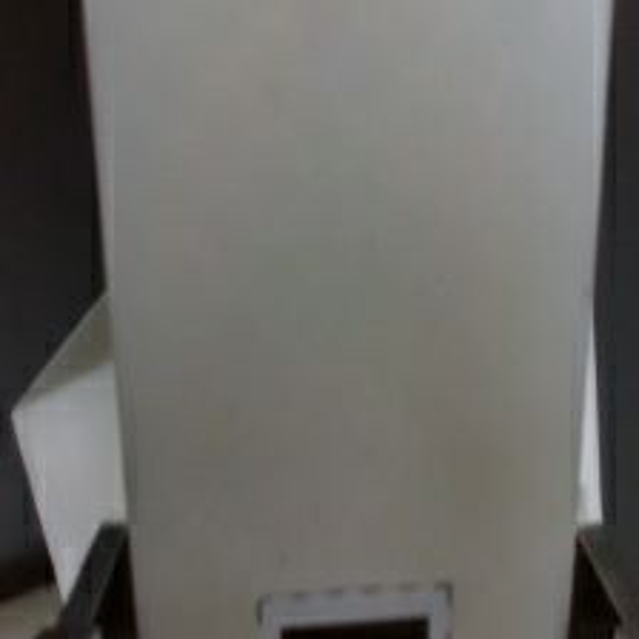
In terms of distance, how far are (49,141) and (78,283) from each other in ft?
0.13

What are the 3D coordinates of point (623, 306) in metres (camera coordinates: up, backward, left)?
(0.002, -0.241, -0.160)

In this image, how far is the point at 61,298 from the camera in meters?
0.22

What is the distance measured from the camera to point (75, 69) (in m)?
0.21

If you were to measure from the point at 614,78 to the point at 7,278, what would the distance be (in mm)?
303

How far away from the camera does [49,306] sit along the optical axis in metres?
0.22

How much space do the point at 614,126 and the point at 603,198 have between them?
0.068 feet

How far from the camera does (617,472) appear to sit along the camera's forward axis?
256mm

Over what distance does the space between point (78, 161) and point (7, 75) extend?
3.6 cm

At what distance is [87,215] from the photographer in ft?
0.71

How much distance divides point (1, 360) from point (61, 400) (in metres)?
0.17

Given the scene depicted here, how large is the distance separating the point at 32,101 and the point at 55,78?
0.040 feet

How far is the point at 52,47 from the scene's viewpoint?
204 mm

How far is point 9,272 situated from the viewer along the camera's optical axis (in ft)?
0.71

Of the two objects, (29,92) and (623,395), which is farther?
(623,395)

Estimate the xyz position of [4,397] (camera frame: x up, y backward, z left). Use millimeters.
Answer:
(-23, -224, 158)

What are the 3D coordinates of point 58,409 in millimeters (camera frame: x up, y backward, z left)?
(-11, -90, 53)

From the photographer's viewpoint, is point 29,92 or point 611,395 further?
point 611,395

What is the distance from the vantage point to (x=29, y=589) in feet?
0.78

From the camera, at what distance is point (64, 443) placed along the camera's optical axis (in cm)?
9.1
